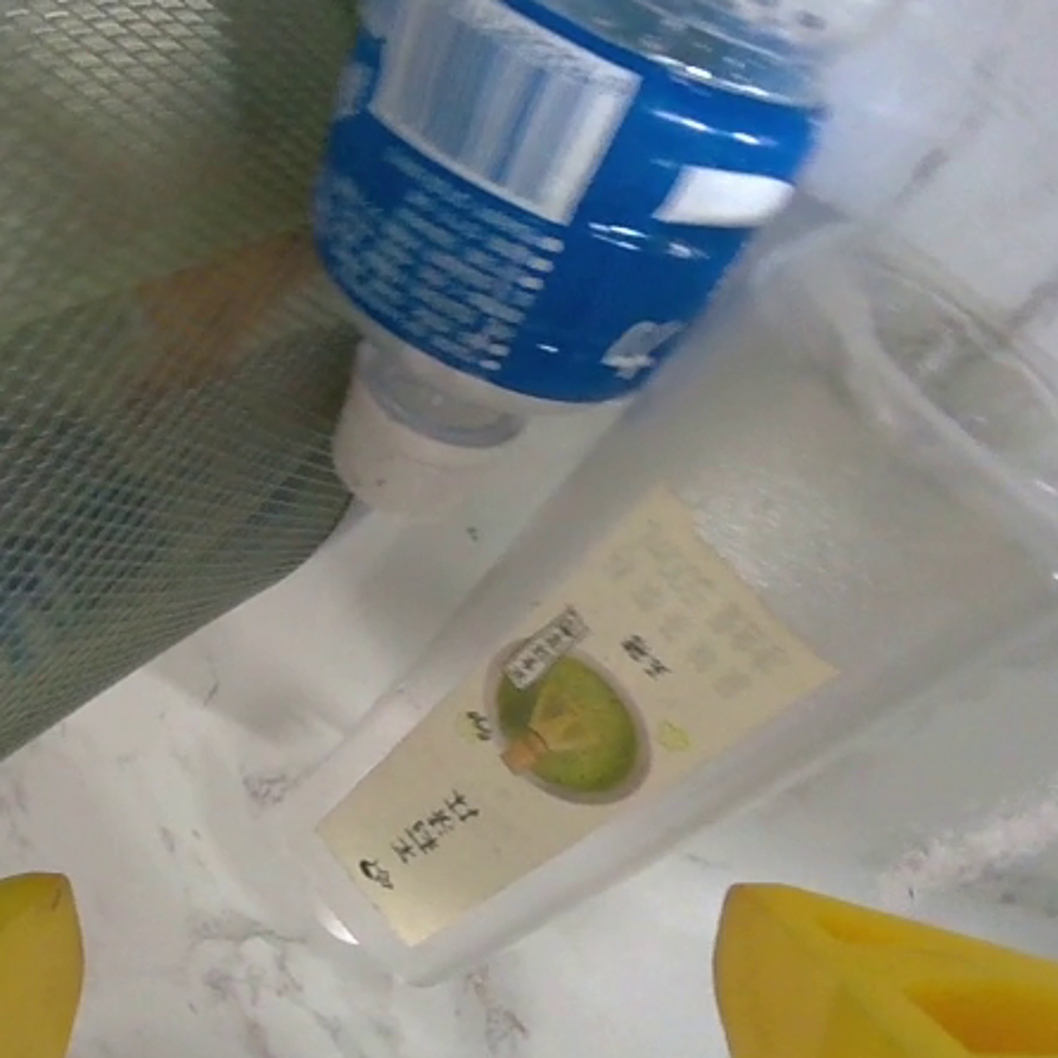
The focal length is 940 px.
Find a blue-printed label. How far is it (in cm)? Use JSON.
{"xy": [539, 202], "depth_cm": 11.5}
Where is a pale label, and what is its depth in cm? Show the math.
Position in the image: (655, 660)
Edges: (488, 663), (628, 815)
Size in the image = √((628 - 488)² + (815 - 663)²) = 207 px
Physical size ≈ 3.2 cm
Depth = focal length · physical size / size in the image = 940 · 3.2 / 207 = 14.5 cm
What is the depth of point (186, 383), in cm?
15.7
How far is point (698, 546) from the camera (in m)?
0.124
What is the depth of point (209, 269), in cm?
15.2
